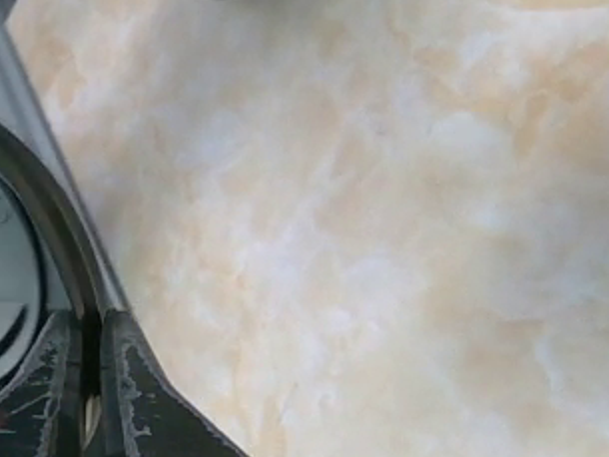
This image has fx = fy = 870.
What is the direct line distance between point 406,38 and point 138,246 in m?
0.179 m.
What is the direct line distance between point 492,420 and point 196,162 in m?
0.189 m.
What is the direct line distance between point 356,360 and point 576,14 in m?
0.141 m.
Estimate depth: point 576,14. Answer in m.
0.298 m.
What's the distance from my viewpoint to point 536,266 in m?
0.296 m.
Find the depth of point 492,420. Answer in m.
0.299 m.
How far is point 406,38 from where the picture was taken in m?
0.342 m.
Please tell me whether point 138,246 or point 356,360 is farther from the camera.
Point 138,246.
